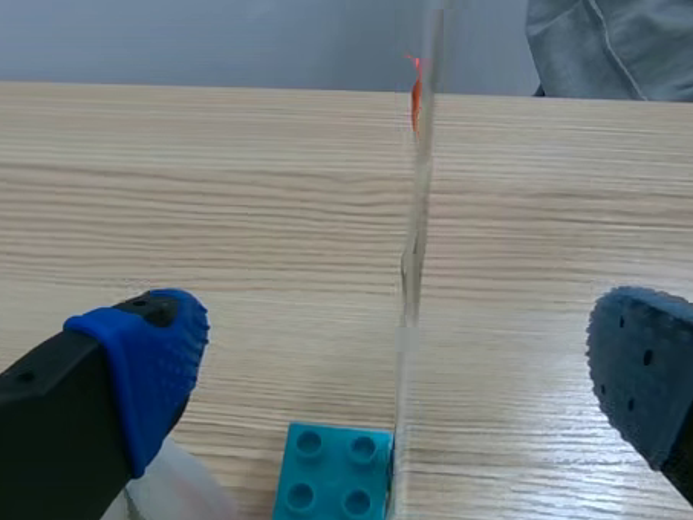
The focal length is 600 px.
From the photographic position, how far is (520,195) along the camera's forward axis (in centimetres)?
30.2

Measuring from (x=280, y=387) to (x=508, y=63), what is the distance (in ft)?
1.776

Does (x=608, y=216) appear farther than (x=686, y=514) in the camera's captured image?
Yes

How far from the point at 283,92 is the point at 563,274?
198 millimetres

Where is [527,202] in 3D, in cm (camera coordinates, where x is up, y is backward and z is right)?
(2.8, -29.8, 8.9)

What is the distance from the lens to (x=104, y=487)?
0.093 meters

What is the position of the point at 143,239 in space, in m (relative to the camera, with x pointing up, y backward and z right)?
(0.010, -0.292, -0.098)

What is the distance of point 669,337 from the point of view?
97mm

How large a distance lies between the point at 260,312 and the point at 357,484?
0.364ft

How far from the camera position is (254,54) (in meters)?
0.714

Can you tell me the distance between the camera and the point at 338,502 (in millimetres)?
165

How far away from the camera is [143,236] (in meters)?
0.293

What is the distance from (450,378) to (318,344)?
56 millimetres

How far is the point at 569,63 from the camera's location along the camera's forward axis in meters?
0.549

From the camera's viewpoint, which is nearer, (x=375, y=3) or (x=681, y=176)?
(x=681, y=176)

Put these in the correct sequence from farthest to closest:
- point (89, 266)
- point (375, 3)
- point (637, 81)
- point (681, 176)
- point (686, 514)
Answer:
1. point (375, 3)
2. point (637, 81)
3. point (681, 176)
4. point (89, 266)
5. point (686, 514)

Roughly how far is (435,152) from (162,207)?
145mm

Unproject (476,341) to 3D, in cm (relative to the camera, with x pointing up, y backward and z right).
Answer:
(-3.4, -24.8, 5.4)

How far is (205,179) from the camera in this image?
0.317 metres

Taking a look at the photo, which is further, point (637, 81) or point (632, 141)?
point (637, 81)

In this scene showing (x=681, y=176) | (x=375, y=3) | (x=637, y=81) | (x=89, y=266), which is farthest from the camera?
(x=375, y=3)

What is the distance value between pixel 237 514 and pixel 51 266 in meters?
0.152

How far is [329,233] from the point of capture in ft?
0.952
